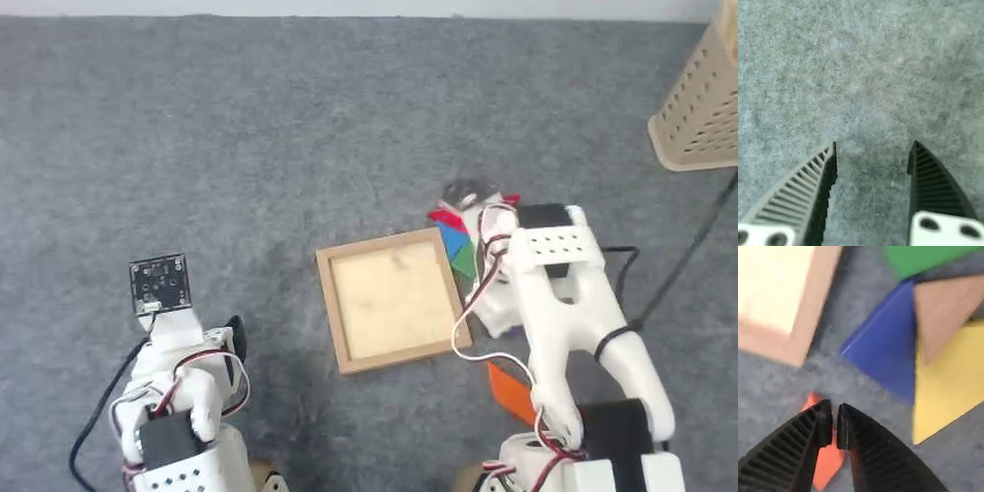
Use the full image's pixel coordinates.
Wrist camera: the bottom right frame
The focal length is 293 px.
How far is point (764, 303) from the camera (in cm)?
13.0
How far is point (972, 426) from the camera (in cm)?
16.2
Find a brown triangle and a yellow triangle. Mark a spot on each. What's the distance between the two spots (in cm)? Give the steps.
Brown triangle: pixel (947, 305), depth ~ 12.1 cm
Yellow triangle: pixel (972, 369), depth ~ 13.8 cm
Offset across the image ~ 3.2 cm
Depth offset = 13.8 - 12.1 = 1.7 cm
Distance = sqrt(offset across the image**2 + depth offset**2) = sqrt(3.2**2 + 1.7**2) = 3.6 cm
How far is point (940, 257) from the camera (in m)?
0.112
